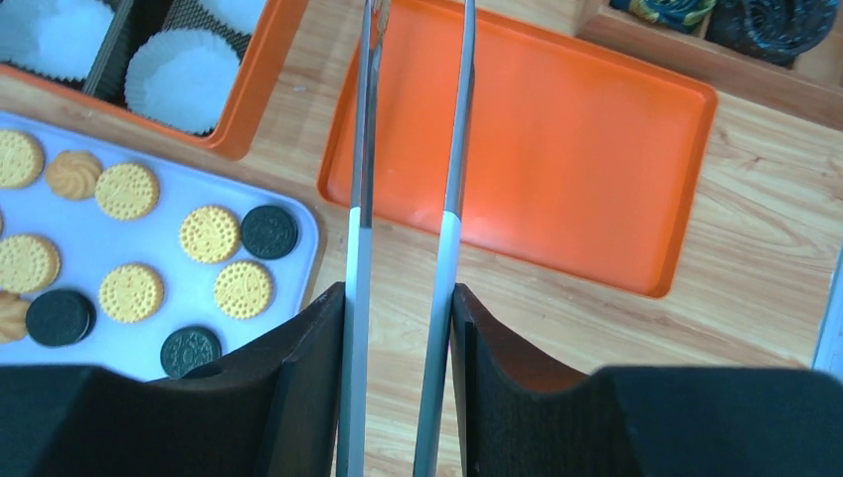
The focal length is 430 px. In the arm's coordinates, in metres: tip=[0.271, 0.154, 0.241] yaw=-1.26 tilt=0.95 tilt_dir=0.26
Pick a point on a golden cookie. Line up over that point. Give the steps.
Golden cookie: pixel (244, 280)
Where the gripper would land: (396, 279)
Gap right in the picture ≈ -0.125 m
Gap up in the picture ≈ -0.001 m
Picture right, in the arm's axes = (cos(yaw), sin(yaw)) = (cos(-1.26), sin(-1.26)) = (0.306, -0.952)
Picture up, in the arm's axes = (-sin(yaw), cos(yaw)) = (0.952, 0.306)
Move = gap right * picture right + gap up * picture up = -0.125 * (0.306, -0.952) + (-0.001) * (0.952, 0.306) = (-0.039, 0.119) m
Target = tip + move = (0.271, 0.154) + (-0.039, 0.119) = (0.232, 0.273) m
Length of the move = sqrt((-0.039)^2 + 0.119^2) = 0.125 m
Lined up to begin with (within 0.02 m)? 0.125 >= 0.02, so no
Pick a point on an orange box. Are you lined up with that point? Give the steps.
Orange box: pixel (230, 138)
Where the gripper would land: (396, 279)
Gap right in the picture ≈ -0.128 m
Gap up in the picture ≈ 0.109 m
Picture right, in the arm's axes = (cos(yaw), sin(yaw)) = (cos(-1.26), sin(-1.26)) = (0.306, -0.952)
Picture up, in the arm's axes = (-sin(yaw), cos(yaw)) = (0.952, 0.306)
Move = gap right * picture right + gap up * picture up = -0.128 * (0.306, -0.952) + 0.109 * (0.952, 0.306) = (0.065, 0.155) m
Target = tip + move = (0.271, 0.154) + (0.065, 0.155) = (0.336, 0.309) m
Length of the move = sqrt(0.065^2 + 0.155^2) = 0.168 m
Lined up (within 0.02 m)? 0.168 >= 0.02, so no
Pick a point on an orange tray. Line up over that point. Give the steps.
Orange tray: pixel (592, 119)
Where the gripper would land: (396, 279)
Gap right in the picture ≈ 0.179 m
Gap up in the picture ≈ 0.144 m
Picture right, in the arm's axes = (cos(yaw), sin(yaw)) = (cos(-1.26), sin(-1.26)) = (0.306, -0.952)
Picture up, in the arm's axes = (-sin(yaw), cos(yaw)) = (0.952, 0.306)
Move = gap right * picture right + gap up * picture up = 0.179 * (0.306, -0.952) + 0.144 * (0.952, 0.306) = (0.192, -0.126) m
Target = tip + move = (0.271, 0.154) + (0.192, -0.126) = (0.463, 0.028) m
Length of the move = sqrt(0.192^2 + (-0.126)^2) = 0.230 m
Lined up to begin with (within 0.02 m)? 0.230 >= 0.02, so no
